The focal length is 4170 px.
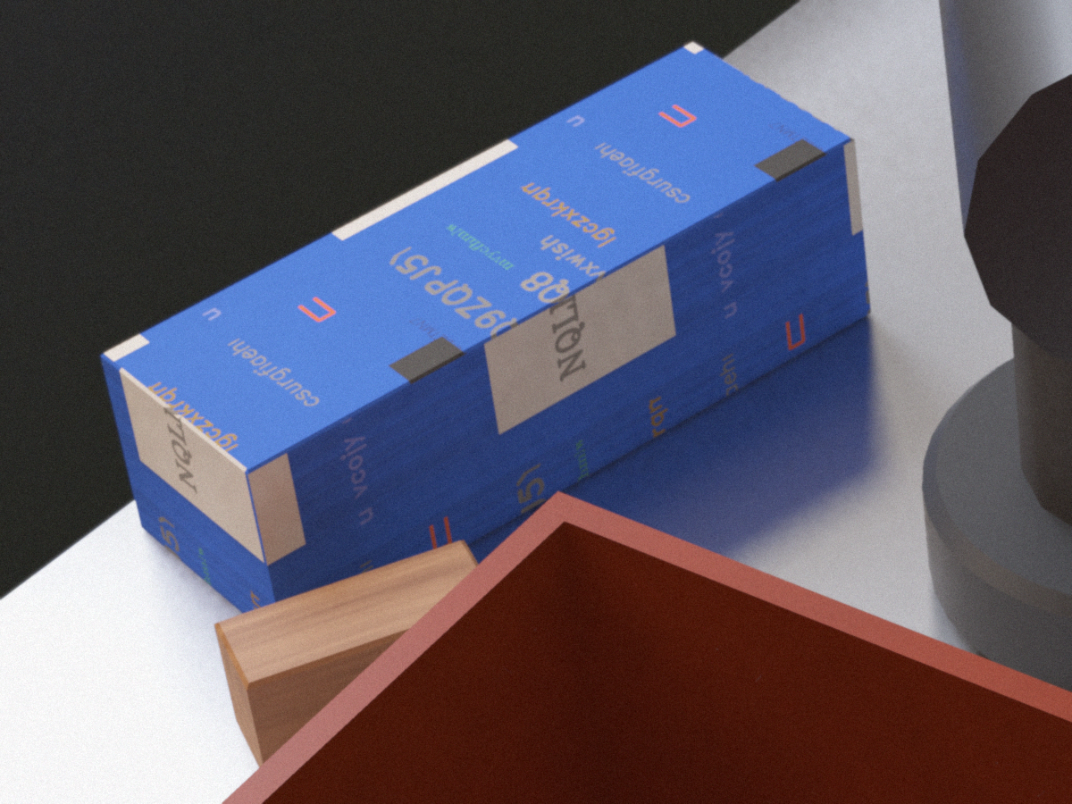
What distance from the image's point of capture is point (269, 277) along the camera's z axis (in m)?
1.152

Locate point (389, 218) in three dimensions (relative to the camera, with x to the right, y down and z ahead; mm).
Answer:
(-41, -51, 1168)

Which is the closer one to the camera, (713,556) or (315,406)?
(713,556)

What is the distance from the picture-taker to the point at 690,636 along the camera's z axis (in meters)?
0.954

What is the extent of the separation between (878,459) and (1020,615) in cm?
10.9

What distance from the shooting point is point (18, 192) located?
4.519 feet

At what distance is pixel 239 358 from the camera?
1124 mm

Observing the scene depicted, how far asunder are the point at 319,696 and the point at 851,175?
8.99 inches

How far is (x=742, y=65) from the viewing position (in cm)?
132.0

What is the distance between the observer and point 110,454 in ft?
4.777

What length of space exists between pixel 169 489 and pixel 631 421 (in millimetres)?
131

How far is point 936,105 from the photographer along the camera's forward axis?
1.289 meters

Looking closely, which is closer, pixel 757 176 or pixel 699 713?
pixel 699 713

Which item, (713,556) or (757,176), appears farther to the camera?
(757,176)

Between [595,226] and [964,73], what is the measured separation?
0.176 meters

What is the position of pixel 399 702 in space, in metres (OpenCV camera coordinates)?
(-0.030, 0.067, 0.928)

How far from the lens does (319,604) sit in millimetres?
1080
